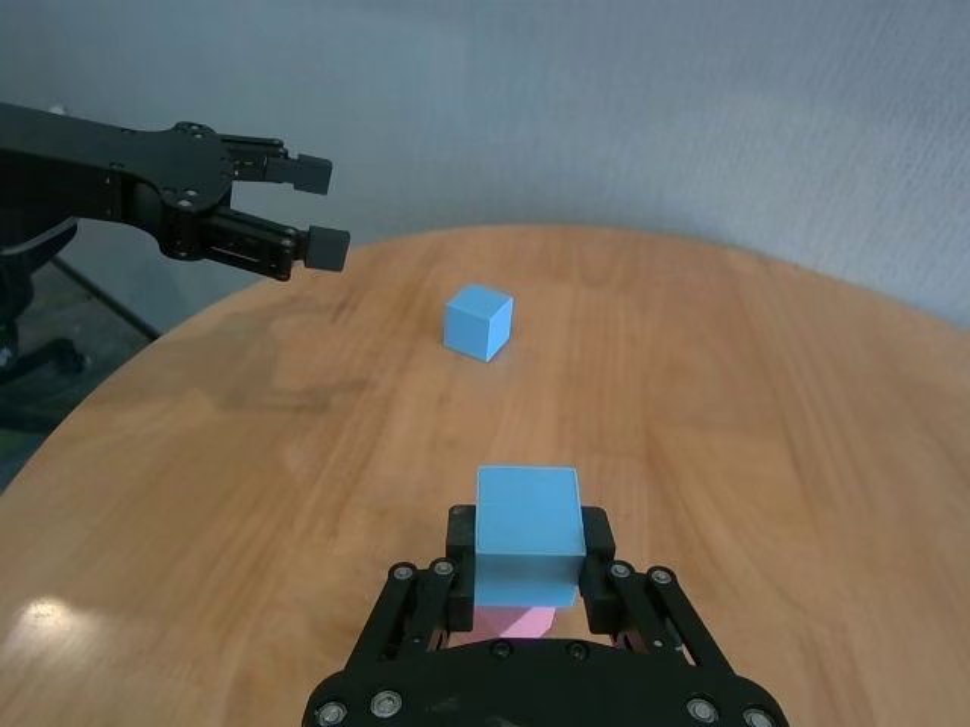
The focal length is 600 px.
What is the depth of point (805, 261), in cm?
48.2
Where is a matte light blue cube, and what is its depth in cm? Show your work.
Pixel: (531, 541)
Endpoints: (528, 606), (531, 466)
Size in the image = √((531 - 528)² + (606 - 466)²) = 140 px
True size ≈ 3.9 cm
Depth = focal length · true size / size in the image = 600 · 3.9 / 140 = 16.7 cm
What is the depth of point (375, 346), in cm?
35.9
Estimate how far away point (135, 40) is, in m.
0.932
